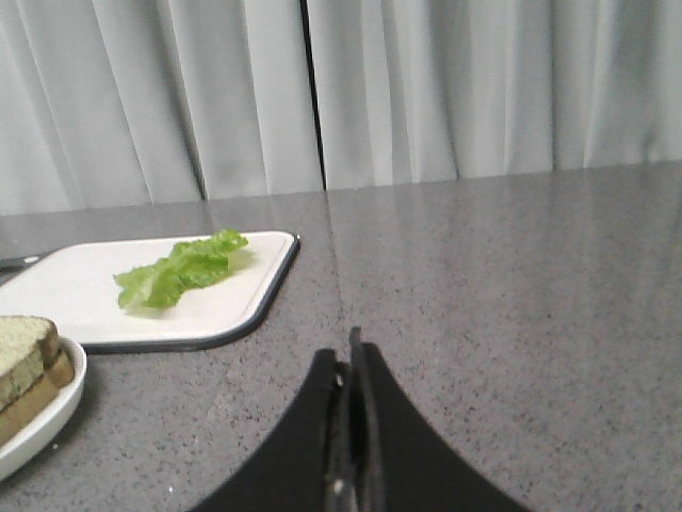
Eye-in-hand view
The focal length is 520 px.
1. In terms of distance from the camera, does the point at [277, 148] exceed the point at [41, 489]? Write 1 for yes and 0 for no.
1
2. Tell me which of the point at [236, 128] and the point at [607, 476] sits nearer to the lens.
the point at [607, 476]
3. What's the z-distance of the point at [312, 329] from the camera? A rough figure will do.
42 centimeters
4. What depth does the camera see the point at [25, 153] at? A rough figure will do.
82 centimeters
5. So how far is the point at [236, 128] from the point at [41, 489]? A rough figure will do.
59 centimeters
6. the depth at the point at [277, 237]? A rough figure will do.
61 centimeters
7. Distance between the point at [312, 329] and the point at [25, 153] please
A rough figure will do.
65 centimeters
